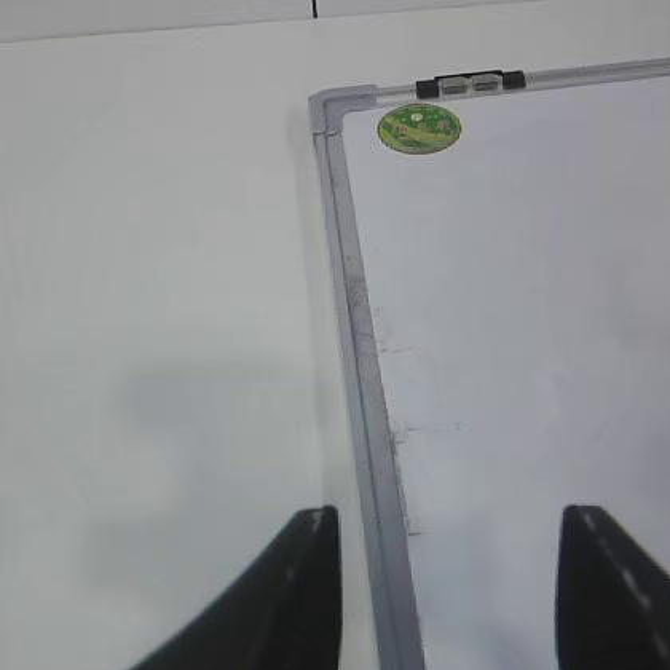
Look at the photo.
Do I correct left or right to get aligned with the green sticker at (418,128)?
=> Left.
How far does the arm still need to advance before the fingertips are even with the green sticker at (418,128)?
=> About 0.440 m.
